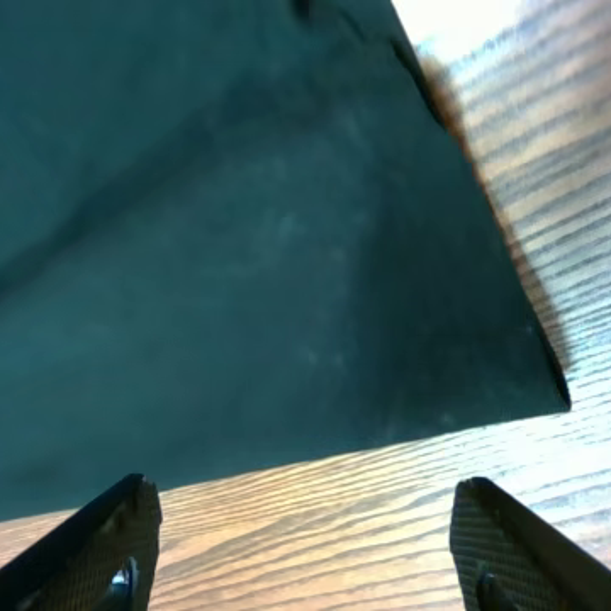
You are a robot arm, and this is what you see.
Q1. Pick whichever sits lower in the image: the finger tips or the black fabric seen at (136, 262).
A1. In the image, the finger tips appear lower than the black fabric seen at (136, 262).

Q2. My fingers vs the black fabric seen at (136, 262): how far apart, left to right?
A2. About 6.1 cm to the left.

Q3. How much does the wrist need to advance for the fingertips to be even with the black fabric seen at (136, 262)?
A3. About 11.3 cm, forward only.

